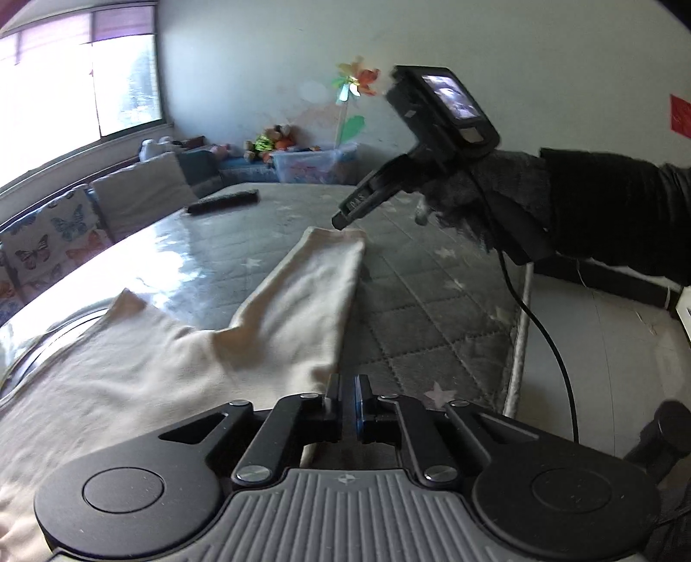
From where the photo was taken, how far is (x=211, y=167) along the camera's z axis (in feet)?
6.564

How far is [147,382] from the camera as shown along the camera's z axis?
0.221m

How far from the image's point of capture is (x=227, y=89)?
1.867 m

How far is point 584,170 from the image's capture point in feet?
0.641

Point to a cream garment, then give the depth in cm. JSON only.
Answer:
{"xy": [182, 368], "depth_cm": 22.7}

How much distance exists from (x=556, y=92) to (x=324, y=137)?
4.410ft

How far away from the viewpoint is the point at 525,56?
98.3cm

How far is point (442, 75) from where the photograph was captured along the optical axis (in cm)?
21.5

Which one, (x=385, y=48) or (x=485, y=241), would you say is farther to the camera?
(x=385, y=48)

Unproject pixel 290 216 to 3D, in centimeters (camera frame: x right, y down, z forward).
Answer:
(-9.6, -14.5, 51.9)

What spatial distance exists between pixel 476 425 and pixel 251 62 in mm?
2400

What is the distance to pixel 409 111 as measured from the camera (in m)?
0.203

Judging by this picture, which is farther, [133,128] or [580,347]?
[133,128]

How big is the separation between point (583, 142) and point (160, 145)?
8.150ft

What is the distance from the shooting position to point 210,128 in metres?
2.145

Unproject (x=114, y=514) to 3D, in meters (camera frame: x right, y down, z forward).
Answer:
(-0.046, 0.041, 0.039)

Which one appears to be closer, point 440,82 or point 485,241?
point 440,82

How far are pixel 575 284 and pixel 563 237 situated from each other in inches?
65.20
